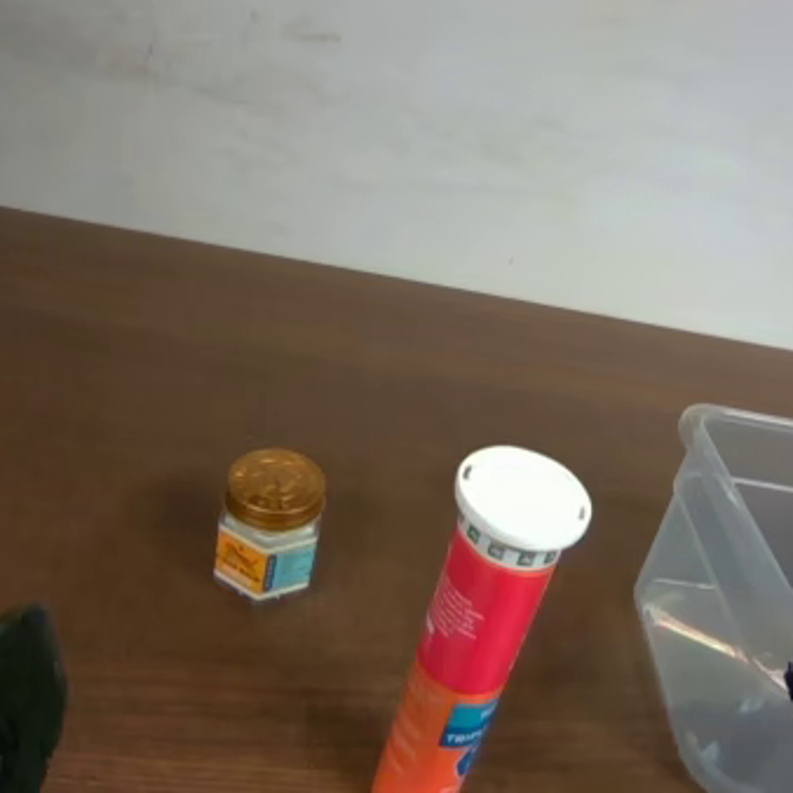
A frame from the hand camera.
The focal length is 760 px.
### Tell me which of the small gold-lidded jar at pixel (266, 526) and the orange tube at pixel (482, 632) is more distant from the lens. Answer in JSON.
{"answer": "small gold-lidded jar"}

### Estimate the physical length of the small gold-lidded jar at pixel (266, 526) from the picture. Give it in centimeters. Answer in JSON.
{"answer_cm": 6.0}

### Would you mind estimating how wide the small gold-lidded jar at pixel (266, 526) is in centimeters? Answer in JSON.
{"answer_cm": 4.0}

